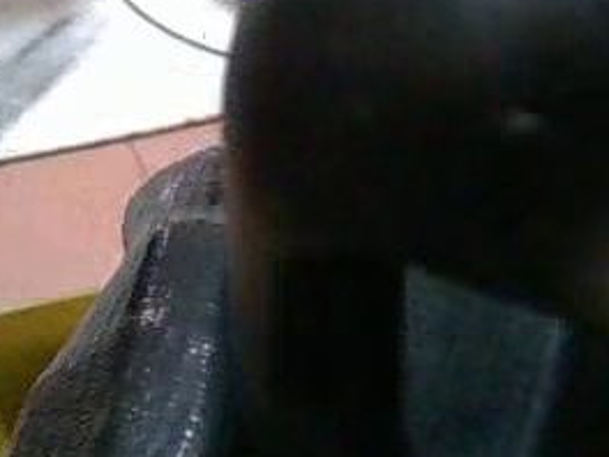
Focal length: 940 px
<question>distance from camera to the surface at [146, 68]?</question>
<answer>approx. 119.6 centimeters</answer>
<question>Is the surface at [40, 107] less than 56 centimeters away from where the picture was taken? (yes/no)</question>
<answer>no</answer>
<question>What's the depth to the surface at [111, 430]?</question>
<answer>approx. 5.9 centimeters</answer>
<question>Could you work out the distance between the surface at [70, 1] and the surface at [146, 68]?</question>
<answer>approx. 16.6 centimeters</answer>
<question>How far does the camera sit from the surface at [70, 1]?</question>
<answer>approx. 125.4 centimeters</answer>
